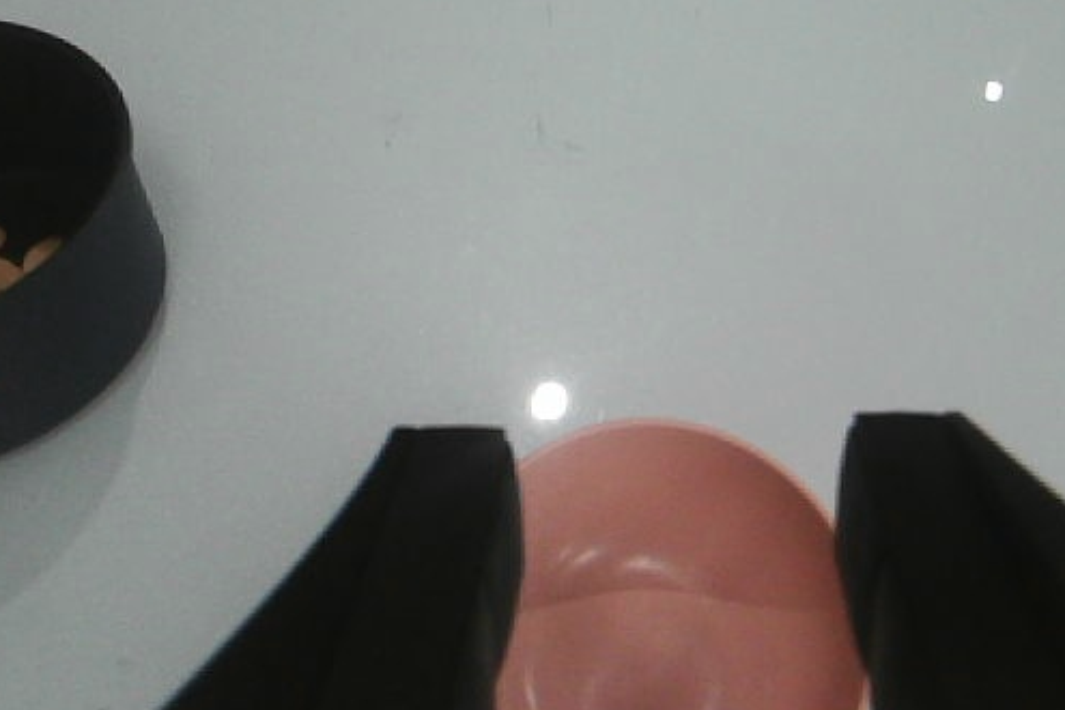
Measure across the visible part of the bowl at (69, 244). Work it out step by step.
True size ≈ 14.8 cm
Opposite edges: (68, 46), (68, 416)
Size in the image = 416 - 46 = 370 px
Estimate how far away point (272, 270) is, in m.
0.481
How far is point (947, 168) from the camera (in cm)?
58.9
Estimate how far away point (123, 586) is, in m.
0.376
